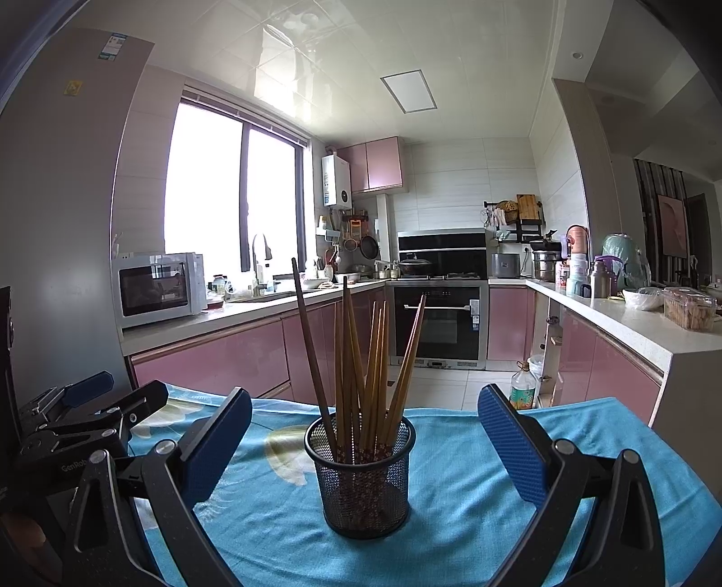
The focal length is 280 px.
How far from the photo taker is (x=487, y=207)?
2.442 meters

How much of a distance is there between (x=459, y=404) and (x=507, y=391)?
0.430m

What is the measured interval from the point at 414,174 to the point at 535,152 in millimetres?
1349

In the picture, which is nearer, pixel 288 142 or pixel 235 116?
pixel 235 116

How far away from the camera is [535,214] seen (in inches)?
87.40

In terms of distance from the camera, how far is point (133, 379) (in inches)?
22.90

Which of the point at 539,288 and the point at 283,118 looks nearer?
the point at 539,288

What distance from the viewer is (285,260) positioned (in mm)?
2352

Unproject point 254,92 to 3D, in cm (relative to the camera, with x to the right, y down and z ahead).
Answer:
(-79.6, -162.0, 144.3)

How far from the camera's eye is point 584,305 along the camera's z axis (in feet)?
2.381

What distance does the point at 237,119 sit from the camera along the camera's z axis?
1.559 m

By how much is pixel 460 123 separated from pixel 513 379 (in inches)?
89.84

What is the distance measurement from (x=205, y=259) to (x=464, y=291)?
76.94 inches

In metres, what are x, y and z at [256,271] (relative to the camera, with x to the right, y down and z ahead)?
(-0.695, -0.268, 1.701)

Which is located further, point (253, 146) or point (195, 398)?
point (253, 146)

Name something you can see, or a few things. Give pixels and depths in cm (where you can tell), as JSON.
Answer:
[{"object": "black mesh cup", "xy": [359, 474]}, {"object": "oven", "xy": [440, 320], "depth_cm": 233.0}, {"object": "blue floral tablecloth", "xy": [464, 505], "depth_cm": 20.8}, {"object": "bottle", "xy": [523, 386], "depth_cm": 144.0}, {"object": "microwave", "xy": [155, 288], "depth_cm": 81.0}]

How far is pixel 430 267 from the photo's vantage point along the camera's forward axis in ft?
8.320

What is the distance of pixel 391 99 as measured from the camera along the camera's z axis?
1745 millimetres
